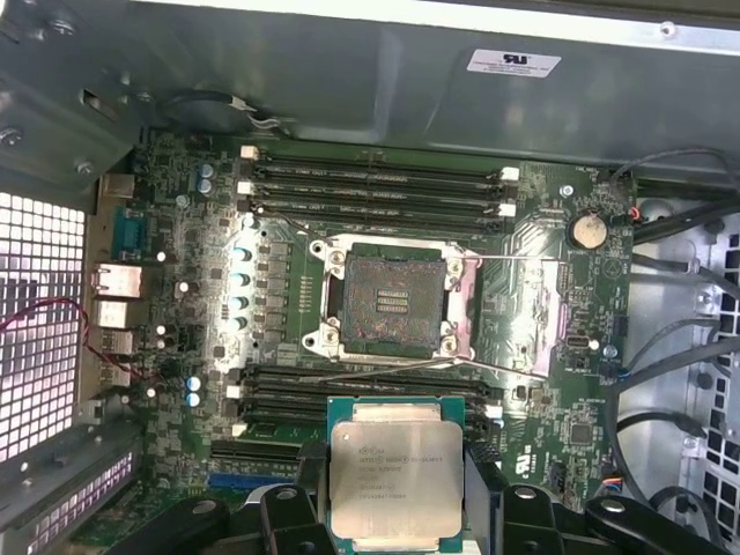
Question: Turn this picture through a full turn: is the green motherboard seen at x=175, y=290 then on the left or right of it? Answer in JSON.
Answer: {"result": "left"}

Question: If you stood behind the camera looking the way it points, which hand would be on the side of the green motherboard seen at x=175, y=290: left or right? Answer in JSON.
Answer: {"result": "left"}

